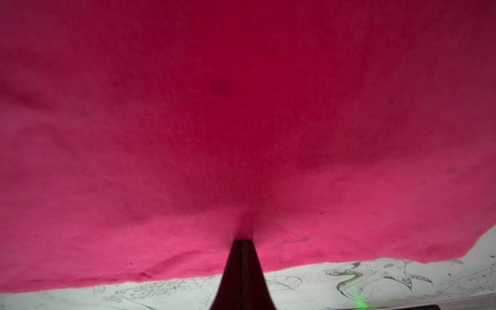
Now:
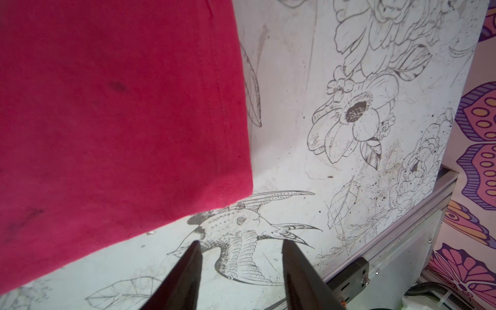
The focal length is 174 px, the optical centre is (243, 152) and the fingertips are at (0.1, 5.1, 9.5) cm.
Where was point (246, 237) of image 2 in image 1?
[378, 274]
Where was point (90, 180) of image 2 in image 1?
[352, 226]
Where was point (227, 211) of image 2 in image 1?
[387, 259]
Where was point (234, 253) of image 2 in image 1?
[359, 280]
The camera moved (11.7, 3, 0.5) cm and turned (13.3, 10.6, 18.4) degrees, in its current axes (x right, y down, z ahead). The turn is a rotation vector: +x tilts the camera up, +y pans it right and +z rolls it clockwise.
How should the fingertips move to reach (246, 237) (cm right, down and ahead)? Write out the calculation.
In image 1: (378, 274)
Lens distortion: small
With the camera's turn undone = (378, 274) rotated by (-13.3, -10.6, -18.4) degrees = (386, 271)
Shift in x = 386 − 246 = 140 px
Pixels from centre = 386 − 243 = 143 px
Depth = (focal length × move right − pixels from centre × move ahead) / shift = (174 × 11.7 − 143 × 0.5) / 140 = (2035.8 − 71.5) / 140 = 1964.3 / 140 = 14.0 cm
Right of the camera ≈ 0.2 cm
Down from the camera ≈ 6.4 cm
From the fingertips = (right, down, depth) − fingertips = (0.2, 6.4, 14.0) − (0.1, 5.1, 9.5) = (0.1, 1.3, 4.5) cm
Would closing now pinch that exact spot? no
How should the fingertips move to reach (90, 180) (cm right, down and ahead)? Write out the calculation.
In image 1: (352, 226)
Lens distortion: small
With the camera's turn undone = (352, 226) rotated by (-13.3, -10.6, -18.4) degrees = (344, 232)
Shift in x = 344 − 90 = 254 px
Pixels from centre = 344 − 243 = 101 px
Depth = (focal length × move right − pixels from centre × move ahead) / shift = (174 × 11.7 − 101 × 0.5) / 254 = (2035.8 − 50.5) / 254 = 1985.3 / 254 = 7.8 cm
Right of the camera = (x − centre x) × depth / focal length = (90 − 243) × 7.8 / 174 = -6.9 cm
Down from the camera = (y − centre y) × depth / focal length = (180 − 152) × 7.8 / 174 = 1.3 cm
From the fingertips = (right, down, depth) − fingertips = (-6.9, 1.3, 7.8) − (0.1, 5.1, 9.5) = (-7.0, -3.8, -1.7) cm
Would closing now pinch that exact spot? no
